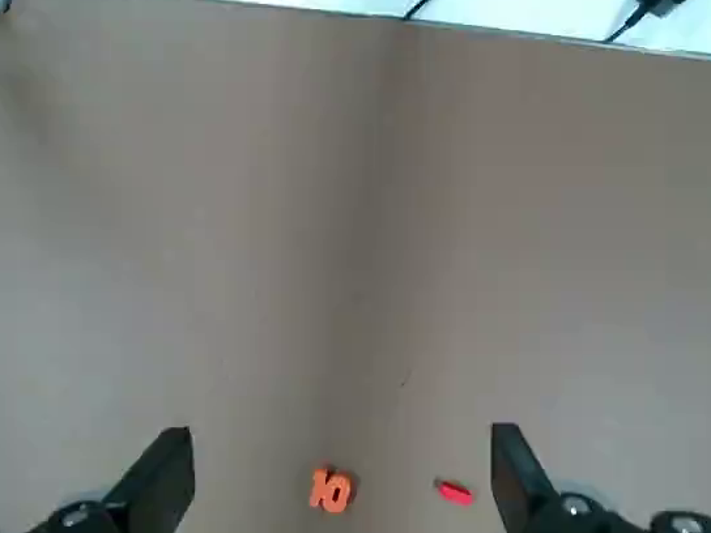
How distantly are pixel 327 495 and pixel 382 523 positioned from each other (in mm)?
65

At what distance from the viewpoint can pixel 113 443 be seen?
1.783 feet

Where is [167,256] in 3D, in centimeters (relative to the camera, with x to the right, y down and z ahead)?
(-19.8, -1.1, 54.3)

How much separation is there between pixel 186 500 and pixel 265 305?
0.41 meters

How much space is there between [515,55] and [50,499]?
2.222ft

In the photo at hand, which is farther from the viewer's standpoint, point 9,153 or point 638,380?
point 9,153

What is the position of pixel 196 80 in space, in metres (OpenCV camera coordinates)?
(-0.170, -0.201, 0.543)

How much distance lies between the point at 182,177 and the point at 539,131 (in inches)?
14.97

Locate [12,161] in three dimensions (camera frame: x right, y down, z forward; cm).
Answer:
(-37.1, -11.4, 55.4)

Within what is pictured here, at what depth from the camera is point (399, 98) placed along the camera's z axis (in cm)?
52.8

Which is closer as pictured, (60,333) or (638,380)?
(638,380)

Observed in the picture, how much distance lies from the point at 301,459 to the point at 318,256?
211mm

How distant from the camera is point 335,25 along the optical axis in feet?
1.75

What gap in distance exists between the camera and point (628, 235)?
51.2 cm

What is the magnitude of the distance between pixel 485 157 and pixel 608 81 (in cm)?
15.2

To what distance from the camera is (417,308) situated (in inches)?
20.74

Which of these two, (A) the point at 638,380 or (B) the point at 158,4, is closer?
(A) the point at 638,380

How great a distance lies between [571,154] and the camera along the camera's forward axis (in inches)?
20.31

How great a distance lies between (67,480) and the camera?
54.6cm

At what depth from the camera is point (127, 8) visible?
549 millimetres

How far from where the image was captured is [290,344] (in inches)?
21.05
